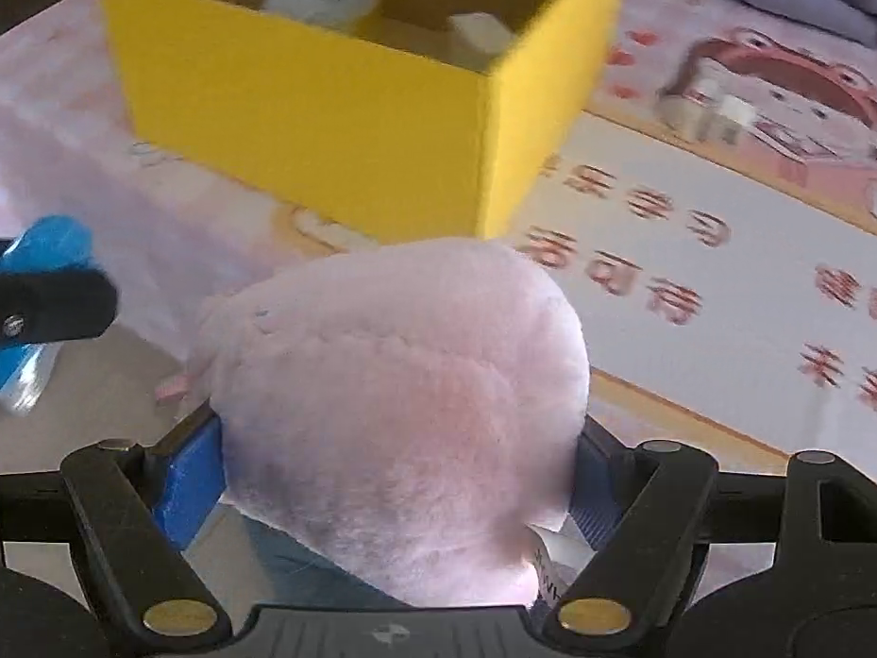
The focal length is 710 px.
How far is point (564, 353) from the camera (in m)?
0.115
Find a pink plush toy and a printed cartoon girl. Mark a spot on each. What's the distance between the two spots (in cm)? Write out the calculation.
Pink plush toy: at (400, 381), depth ≈ 11.1 cm
Printed cartoon girl: at (787, 108), depth ≈ 45.7 cm
Difference in the image plane ≈ 32.1 cm
Depth difference = 45.7 - 11.1 = 34.6 cm
Straight-line distance = √(difference in the image plane² + depth difference²) = √(32.1² + 34.6²) = 47.2 cm
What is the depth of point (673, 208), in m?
0.381
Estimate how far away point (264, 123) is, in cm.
34.7
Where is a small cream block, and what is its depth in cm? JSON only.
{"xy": [478, 31], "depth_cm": 43.2}
